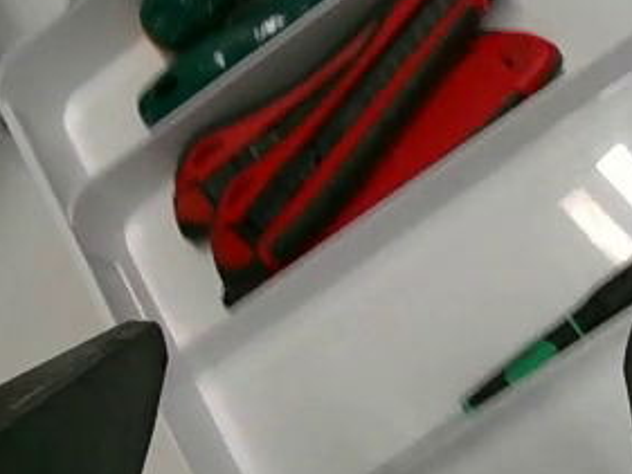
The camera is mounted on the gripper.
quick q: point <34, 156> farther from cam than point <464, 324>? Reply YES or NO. YES
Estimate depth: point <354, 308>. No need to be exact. around 34 cm
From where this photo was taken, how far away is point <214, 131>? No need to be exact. around 36 cm
